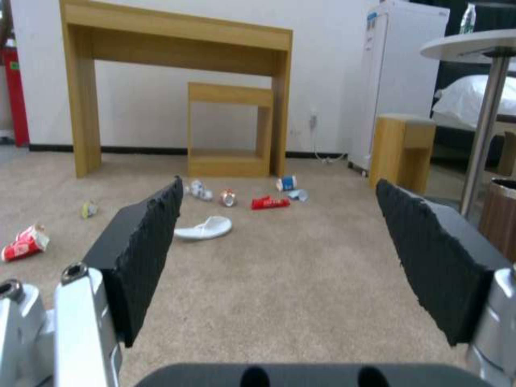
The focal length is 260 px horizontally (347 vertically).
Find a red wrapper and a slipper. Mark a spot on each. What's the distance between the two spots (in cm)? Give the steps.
Red wrapper: pixel (262, 203), depth ~ 137.6 cm
Slipper: pixel (215, 226), depth ~ 111.4 cm
Offset across the image ~ 21.8 cm
Depth offset = 137.6 - 111.4 = 26.2 cm
Straight-line distance = sqrt(offset across the image**2 + depth offset**2) = sqrt(21.8**2 + 26.2**2) = 34.1 cm
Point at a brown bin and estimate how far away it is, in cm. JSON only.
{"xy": [497, 227], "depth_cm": 103.0}
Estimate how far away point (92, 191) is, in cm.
141.8
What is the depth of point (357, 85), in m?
2.544
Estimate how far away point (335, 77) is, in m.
2.478
